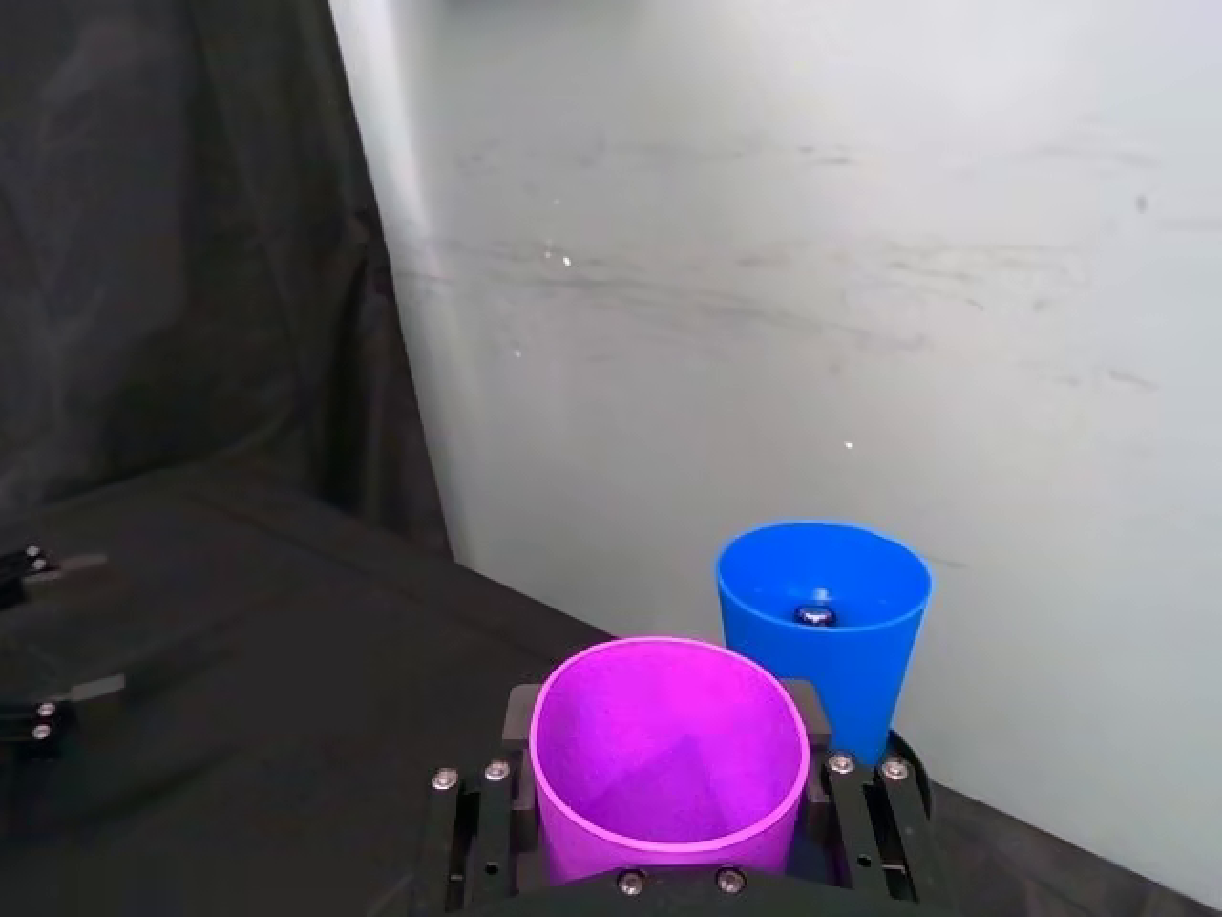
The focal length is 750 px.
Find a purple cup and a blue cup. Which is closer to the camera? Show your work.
Purple cup: pixel (669, 746), depth ≈ 16.7 cm
Blue cup: pixel (787, 572), depth ≈ 25.7 cm
Comparison: 16.7 < 25.7
Closer to the camera: purple cup
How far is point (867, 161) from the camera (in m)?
0.573
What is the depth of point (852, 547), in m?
0.251
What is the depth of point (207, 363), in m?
0.766
